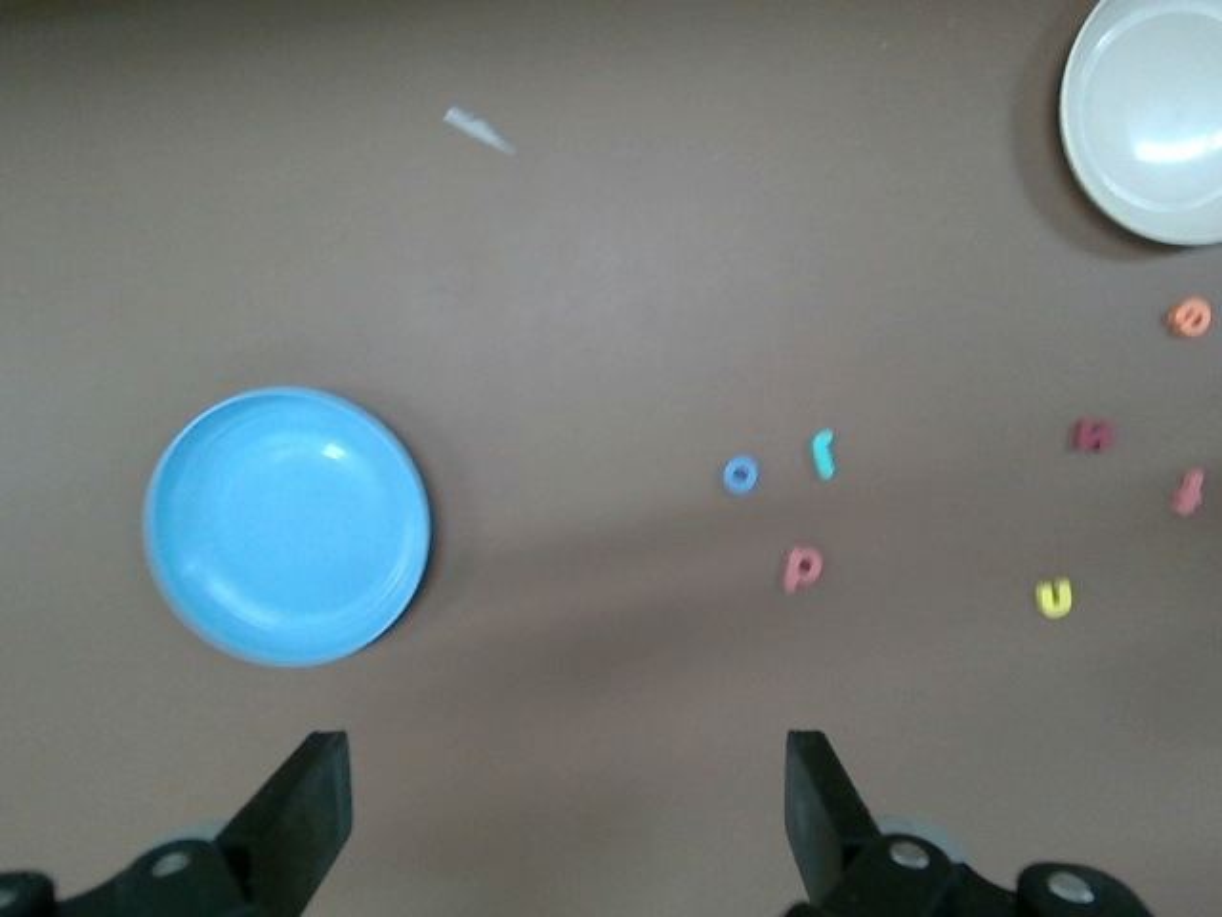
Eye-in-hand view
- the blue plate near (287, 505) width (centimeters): 19.6
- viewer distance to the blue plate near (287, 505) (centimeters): 53.9
